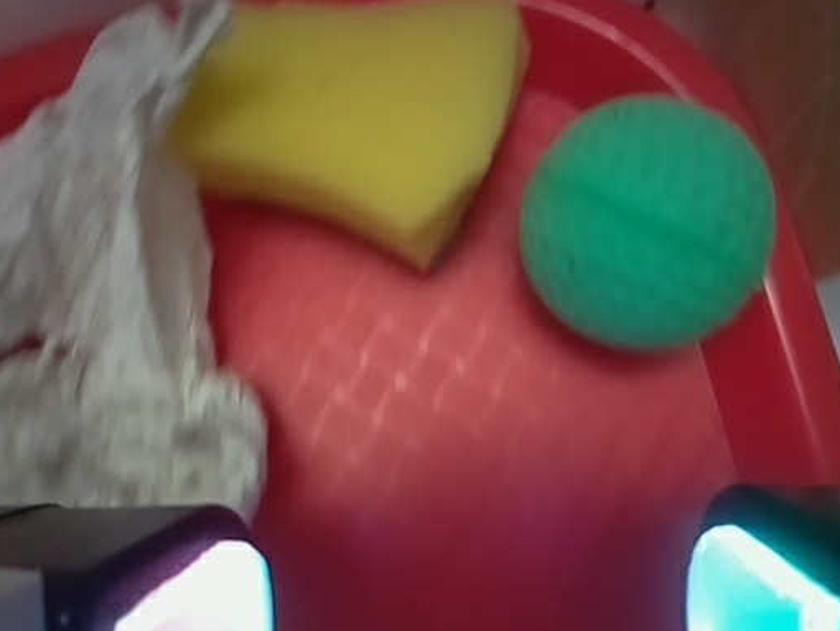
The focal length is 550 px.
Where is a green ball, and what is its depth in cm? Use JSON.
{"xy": [648, 219], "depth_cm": 8.3}
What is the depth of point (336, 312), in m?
0.108
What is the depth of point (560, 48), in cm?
11.3
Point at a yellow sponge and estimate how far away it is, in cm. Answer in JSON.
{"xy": [359, 99], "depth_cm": 9.7}
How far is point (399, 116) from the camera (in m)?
0.097
